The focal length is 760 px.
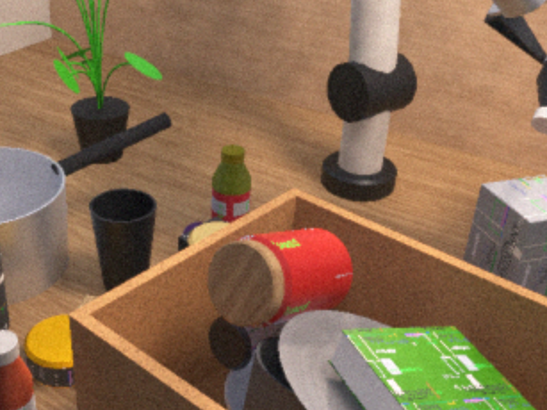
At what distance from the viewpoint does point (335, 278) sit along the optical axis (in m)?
0.68

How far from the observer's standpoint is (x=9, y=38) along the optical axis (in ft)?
5.24

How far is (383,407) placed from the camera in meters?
0.57

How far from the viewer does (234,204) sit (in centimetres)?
98.5

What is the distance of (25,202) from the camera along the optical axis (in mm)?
1006

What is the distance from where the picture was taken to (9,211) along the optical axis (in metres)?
1.01

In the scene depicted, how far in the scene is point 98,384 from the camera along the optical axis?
0.61 m
